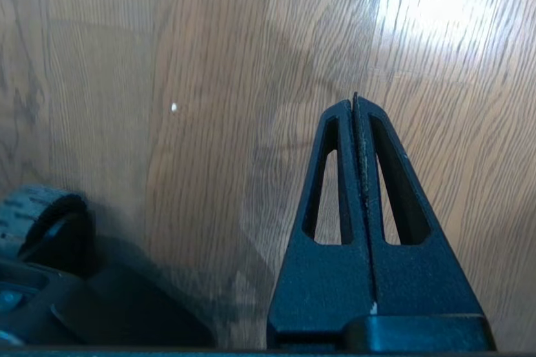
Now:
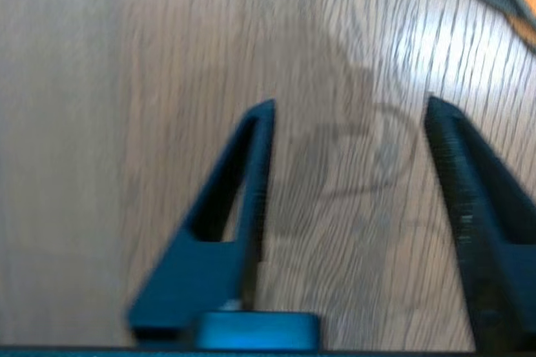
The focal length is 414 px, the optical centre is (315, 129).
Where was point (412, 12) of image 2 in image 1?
out of view
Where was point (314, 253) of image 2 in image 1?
[318, 27]
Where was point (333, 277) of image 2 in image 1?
[332, 49]
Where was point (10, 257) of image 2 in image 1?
[51, 27]
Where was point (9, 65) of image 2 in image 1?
out of view
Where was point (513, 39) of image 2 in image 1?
out of view
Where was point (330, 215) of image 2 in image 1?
out of view
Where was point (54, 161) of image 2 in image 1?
out of view
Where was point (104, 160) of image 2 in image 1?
out of view
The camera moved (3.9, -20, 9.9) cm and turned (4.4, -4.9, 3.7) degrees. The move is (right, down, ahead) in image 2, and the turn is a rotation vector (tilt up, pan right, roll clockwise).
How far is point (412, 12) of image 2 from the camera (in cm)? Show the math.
In image 1: out of view, so can't triangulate
Estimated depth ≈ 33.7 cm
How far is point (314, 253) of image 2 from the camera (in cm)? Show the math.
In image 1: (318, 27)
Lens distortion: small
Corrected for the turn = (318, 27) rotated by (-4.4, 4.9, -3.7) degrees = (348, 59)
Disparity in y = 59 − 253 = -194 px
Pixels from centre = 59 − 129 = -70 px
Depth = (focal length × move down − pixels from centre × move ahead) / disparity = (414 × (-20) − (-70) × 9.9) / (-194) = (-8280 − (-693)) / (-194) = -7587 / (-194) = 39.1 cm
